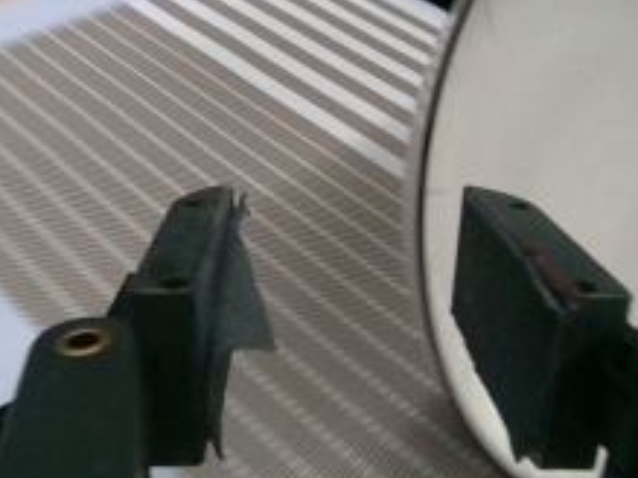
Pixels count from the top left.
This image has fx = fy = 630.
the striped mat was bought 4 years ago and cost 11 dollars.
Prompt: Tell me the distance between the spot at pixel (362, 176) and the spot at pixel (237, 464). Use centimetres. Just the number.
Response: 13.5

Prompt: What is the distance between the camera and the placemat at (109, 106)? Use centimetres. Just the number.
Response: 27.2

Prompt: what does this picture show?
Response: two dark gripper fingers, one with torn tape hanging off it, are over a striped brown and white mat and the rim of a pale round dish.

Prompt: Quick check: how far is the plate at (633, 123) from the placemat at (109, 106)? Use centimetres. Just the number.
Response: 20.8

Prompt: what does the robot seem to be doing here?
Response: probably gripping a dish by its rim

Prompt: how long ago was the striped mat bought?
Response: 4 years ago

Prompt: Let me know the depth of the spot at pixel (106, 231). Use centimetres. Just the number.
Response: 22.6

